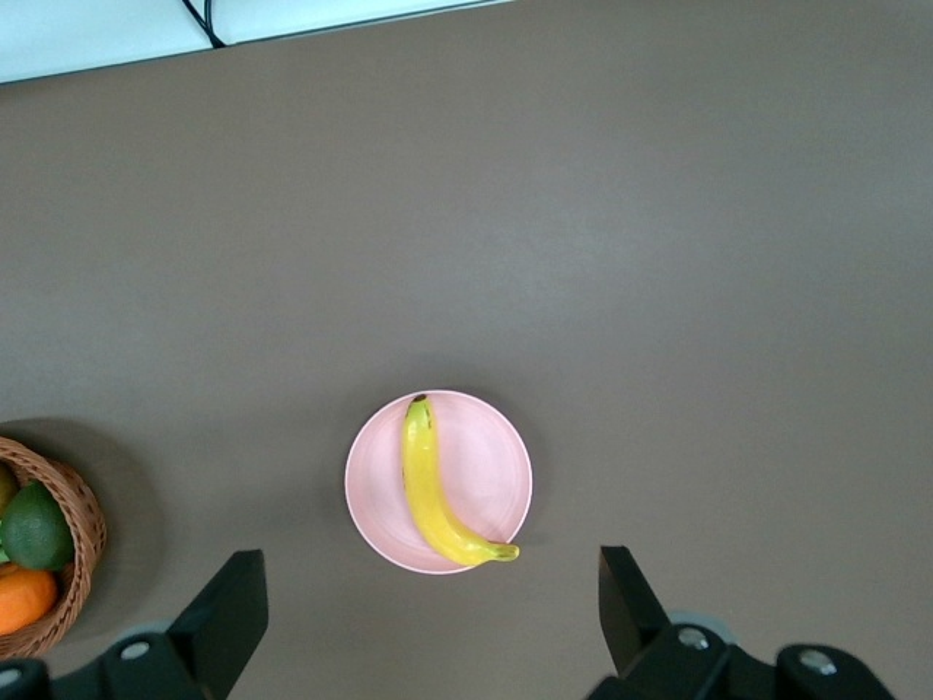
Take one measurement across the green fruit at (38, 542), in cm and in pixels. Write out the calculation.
Physical span ≈ 8.0 cm
Endpoints: (15, 496), (51, 569)
Span in the image = sqrt((51 - 15)^2 + (569 - 496)^2) = 81 px
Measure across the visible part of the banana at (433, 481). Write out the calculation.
Physical span ≈ 16.0 cm
Endpoints: (404, 431), (482, 562)
Span in the image = sqrt((482 - 404)^2 + (562 - 431)^2) = 152 px
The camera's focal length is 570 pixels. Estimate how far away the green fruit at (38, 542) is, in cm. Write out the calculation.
Depth = focal length * physical span / span in the image = 570 * 8.0 / 81 = 56.3 cm
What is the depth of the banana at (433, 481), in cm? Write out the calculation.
Depth = focal length * physical span / span in the image = 570 * 16.0 / 152 = 60.0 cm
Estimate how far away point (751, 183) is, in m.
0.603
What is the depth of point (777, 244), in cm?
60.7
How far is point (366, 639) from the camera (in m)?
0.627
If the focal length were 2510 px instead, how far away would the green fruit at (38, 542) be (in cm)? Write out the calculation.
Depth = focal length * physical span / span in the image = 2510 * 8.0 / 81 = 247.9 cm
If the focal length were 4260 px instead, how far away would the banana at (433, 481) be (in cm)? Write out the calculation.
Depth = focal length * physical span / span in the image = 4260 * 16.0 / 152 = 448.4 cm
